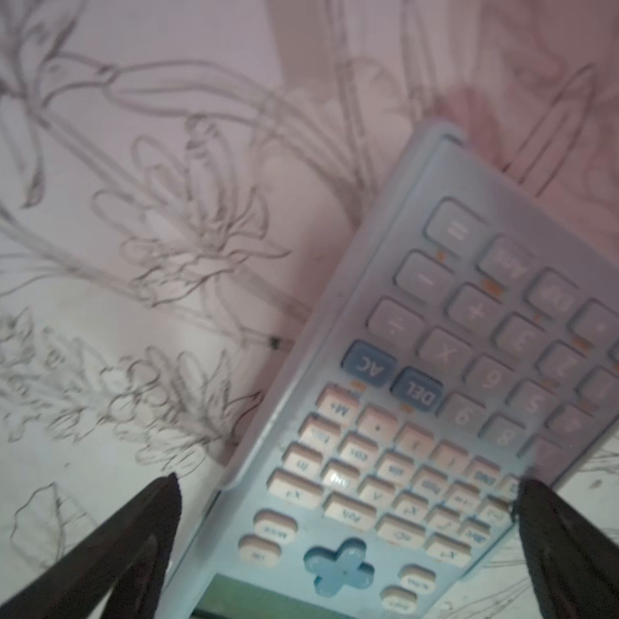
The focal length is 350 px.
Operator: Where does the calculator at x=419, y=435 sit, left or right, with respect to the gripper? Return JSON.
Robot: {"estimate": "right"}
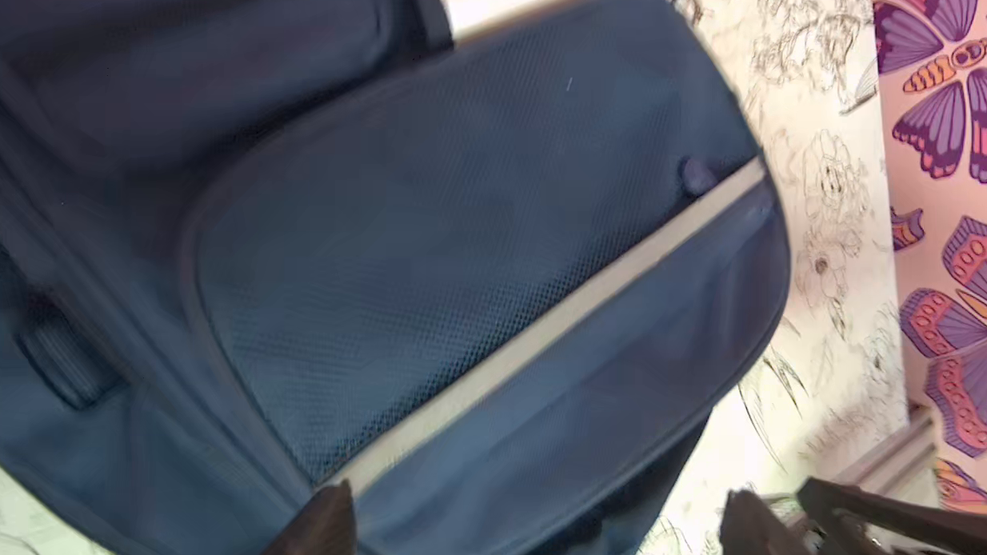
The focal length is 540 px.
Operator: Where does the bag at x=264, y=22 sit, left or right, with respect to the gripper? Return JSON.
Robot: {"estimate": "left"}
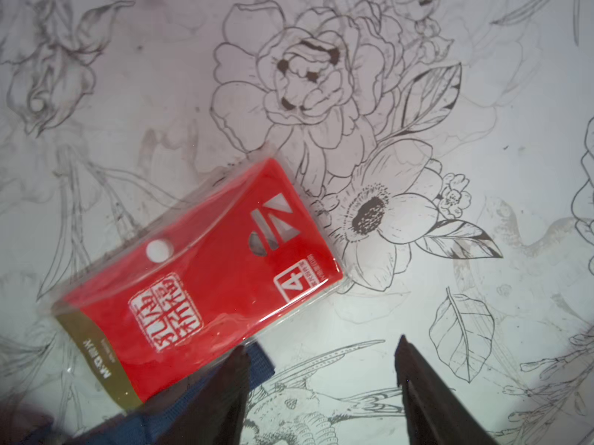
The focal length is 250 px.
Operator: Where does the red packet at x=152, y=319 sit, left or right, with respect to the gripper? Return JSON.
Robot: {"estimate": "left"}
